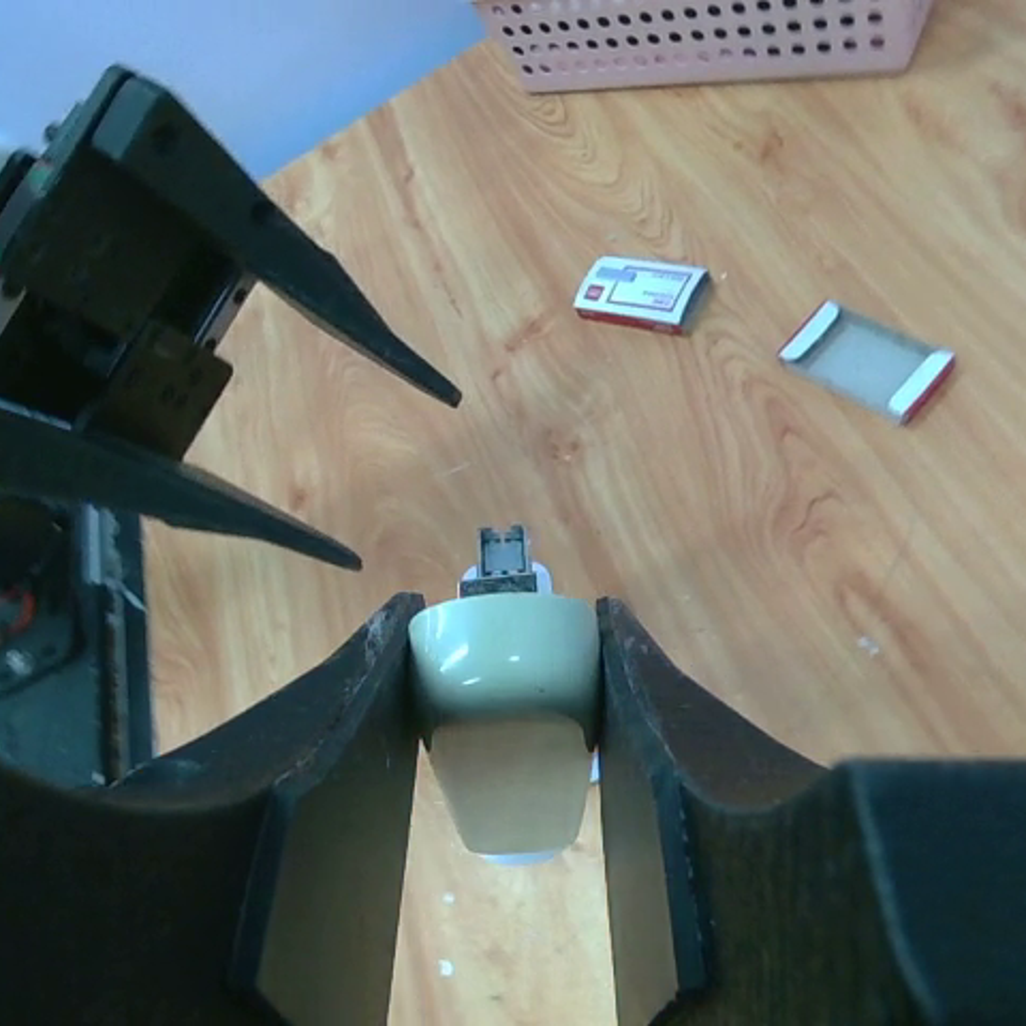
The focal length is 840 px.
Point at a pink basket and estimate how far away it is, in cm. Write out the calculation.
Position in the image: (565, 43)
Opposite edges: (503, 45), (915, 45)
Apparent size = 915 − 503 = 412 px
True size ≈ 26.7 cm
Depth = focal length × true size / apparent size = 840 × 26.7 / 412 = 54.4 cm
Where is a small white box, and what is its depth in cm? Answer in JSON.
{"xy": [642, 293], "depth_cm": 45.7}
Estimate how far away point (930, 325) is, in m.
0.40
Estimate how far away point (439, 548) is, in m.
0.45
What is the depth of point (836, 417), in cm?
39.3
